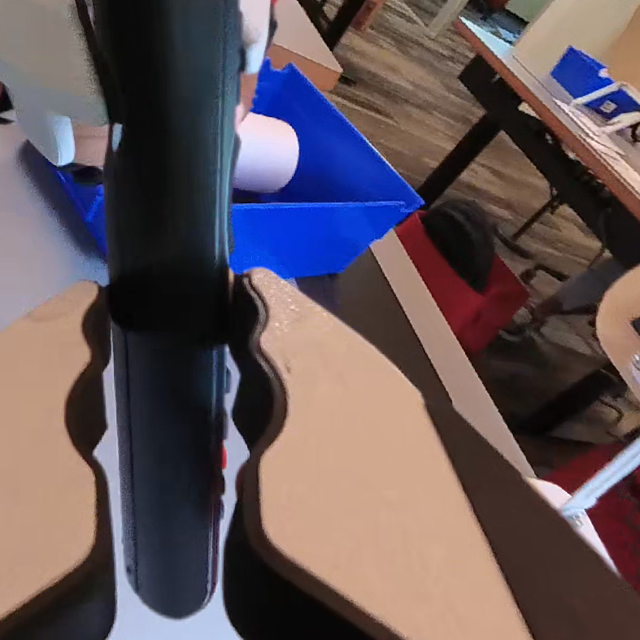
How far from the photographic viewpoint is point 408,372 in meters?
0.619

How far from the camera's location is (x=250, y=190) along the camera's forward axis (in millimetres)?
635

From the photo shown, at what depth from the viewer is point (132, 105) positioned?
106 mm

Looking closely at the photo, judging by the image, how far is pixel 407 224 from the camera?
7.305ft

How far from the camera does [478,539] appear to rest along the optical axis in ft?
0.258

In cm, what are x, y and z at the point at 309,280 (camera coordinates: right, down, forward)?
(-1.7, -3.7, 62.4)

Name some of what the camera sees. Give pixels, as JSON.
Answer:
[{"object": "blue bin", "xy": [325, 192]}]

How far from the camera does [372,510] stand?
8.0 cm

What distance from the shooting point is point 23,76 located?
0.385 ft

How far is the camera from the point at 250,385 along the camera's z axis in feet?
0.335
